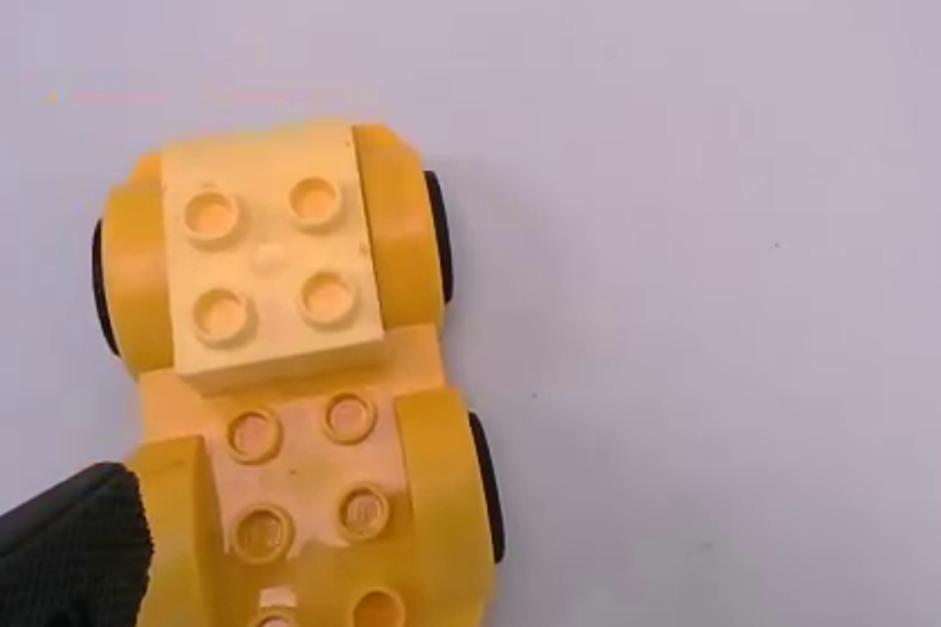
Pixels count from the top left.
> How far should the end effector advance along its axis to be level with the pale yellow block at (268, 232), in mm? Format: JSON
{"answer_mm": 52}
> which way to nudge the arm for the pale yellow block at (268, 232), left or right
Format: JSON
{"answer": "left"}
